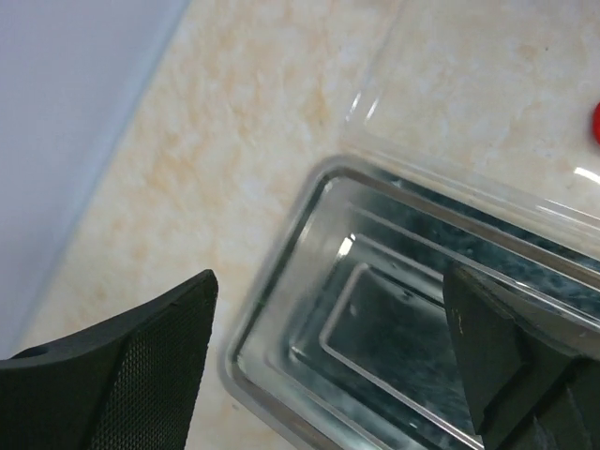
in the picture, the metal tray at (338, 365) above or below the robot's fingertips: Below.
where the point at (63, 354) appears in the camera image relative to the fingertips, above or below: Below.
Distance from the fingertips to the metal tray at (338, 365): 244 mm.
